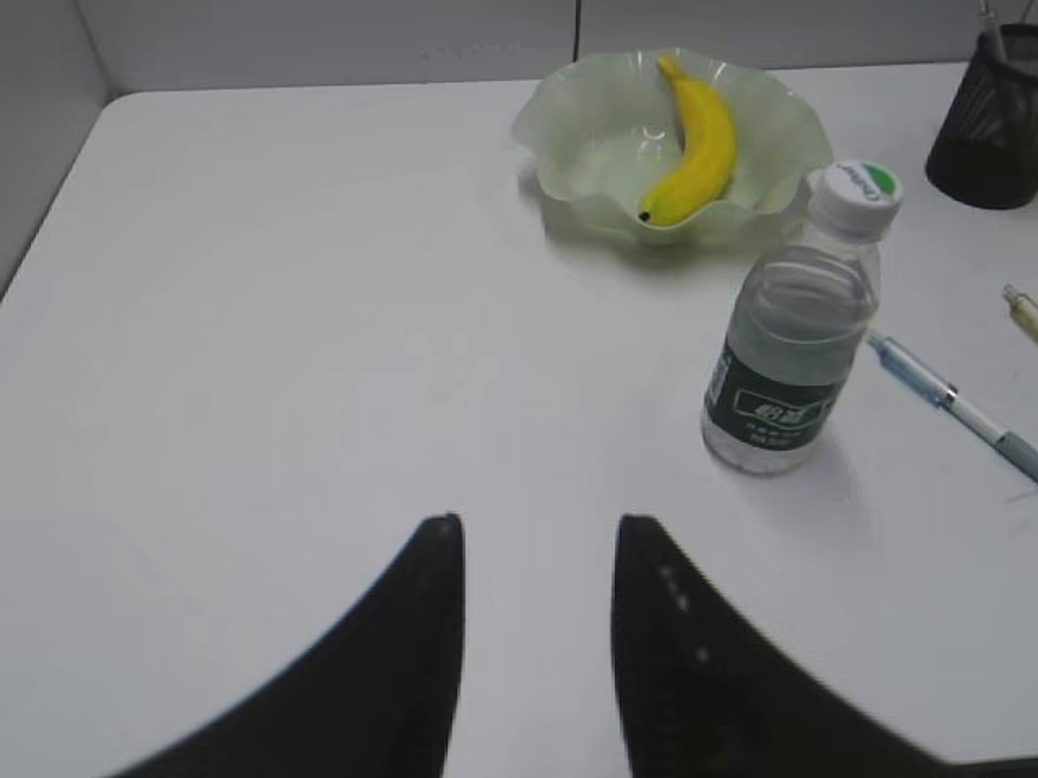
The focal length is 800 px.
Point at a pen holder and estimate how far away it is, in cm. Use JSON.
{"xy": [982, 162], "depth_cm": 55.9}
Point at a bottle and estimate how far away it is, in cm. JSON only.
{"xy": [808, 299], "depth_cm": 33.3}
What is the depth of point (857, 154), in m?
0.62
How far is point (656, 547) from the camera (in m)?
0.11
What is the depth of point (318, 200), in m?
0.58
